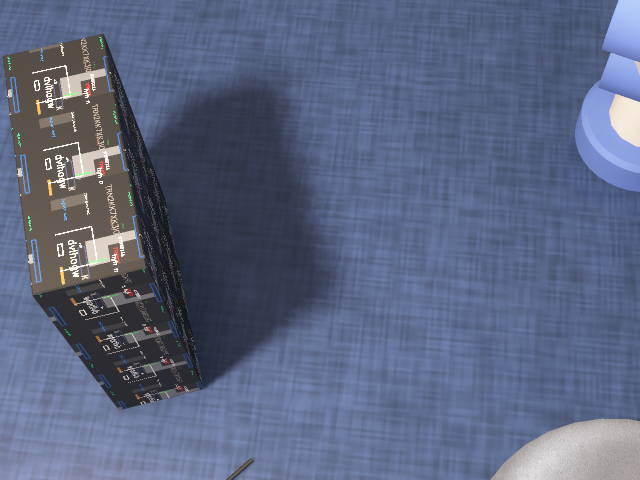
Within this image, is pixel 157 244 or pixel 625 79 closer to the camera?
pixel 157 244

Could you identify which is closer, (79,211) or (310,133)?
(79,211)

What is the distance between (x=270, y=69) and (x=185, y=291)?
217 millimetres

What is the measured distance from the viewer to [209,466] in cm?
69.8

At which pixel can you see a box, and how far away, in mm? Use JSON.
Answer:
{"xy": [98, 223], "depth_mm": 549}

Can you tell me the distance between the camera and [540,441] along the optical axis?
0.678m

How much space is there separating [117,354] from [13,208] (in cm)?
23.1

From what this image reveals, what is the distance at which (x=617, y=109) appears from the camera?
752mm

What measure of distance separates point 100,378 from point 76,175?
0.523 feet

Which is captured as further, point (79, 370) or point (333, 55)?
point (333, 55)

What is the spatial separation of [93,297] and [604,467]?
367mm

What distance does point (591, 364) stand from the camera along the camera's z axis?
2.362ft

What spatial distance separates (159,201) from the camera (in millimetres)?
732

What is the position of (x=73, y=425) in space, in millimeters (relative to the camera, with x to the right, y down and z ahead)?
(-179, 135, 715)

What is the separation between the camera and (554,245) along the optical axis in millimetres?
764

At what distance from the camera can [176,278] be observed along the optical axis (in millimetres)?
717

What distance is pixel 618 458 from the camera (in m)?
0.677

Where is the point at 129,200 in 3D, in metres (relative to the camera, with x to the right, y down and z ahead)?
(-0.107, -0.022, 0.555)
